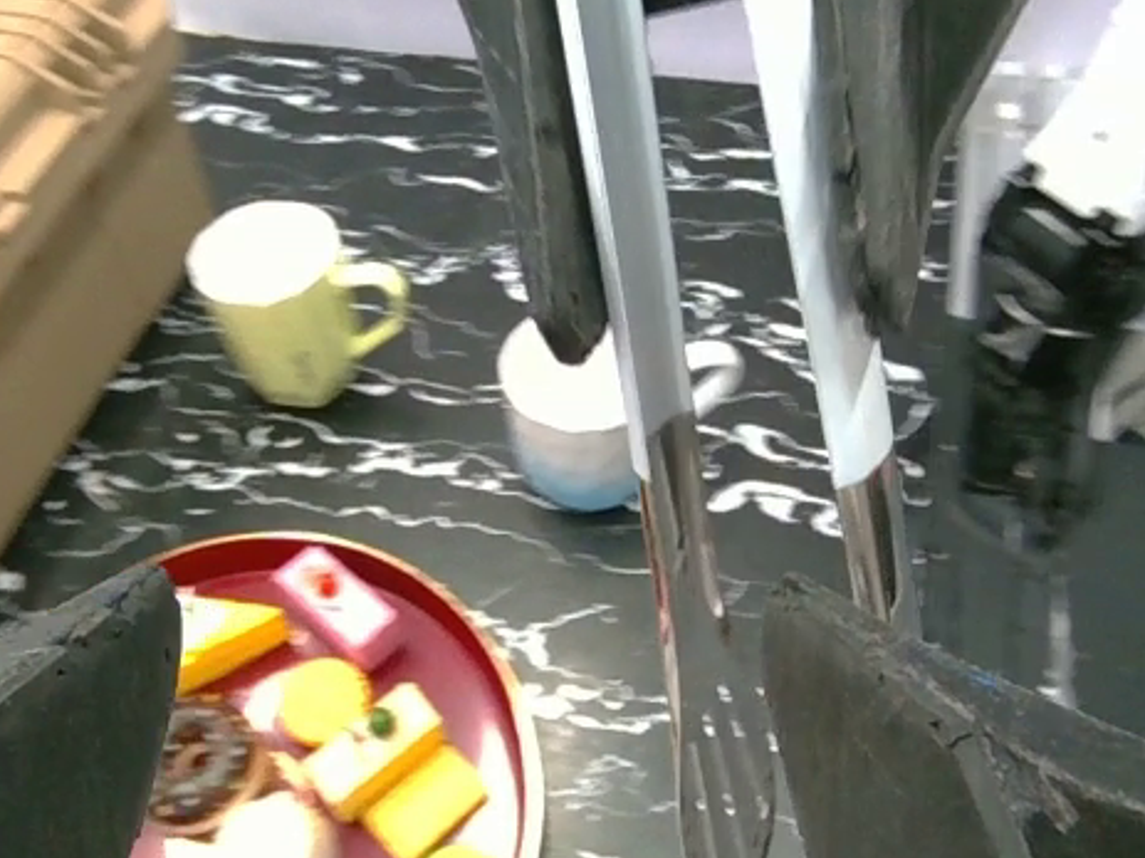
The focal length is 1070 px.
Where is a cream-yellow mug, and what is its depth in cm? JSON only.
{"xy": [280, 278], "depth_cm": 60.0}
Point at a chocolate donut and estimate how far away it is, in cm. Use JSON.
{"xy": [213, 760], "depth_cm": 52.6}
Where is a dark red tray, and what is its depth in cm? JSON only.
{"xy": [446, 658], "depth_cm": 57.1}
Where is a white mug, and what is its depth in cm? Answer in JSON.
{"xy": [565, 399], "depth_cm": 55.7}
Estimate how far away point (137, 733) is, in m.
0.133
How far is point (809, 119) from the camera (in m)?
0.120
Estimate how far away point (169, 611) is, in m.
0.148
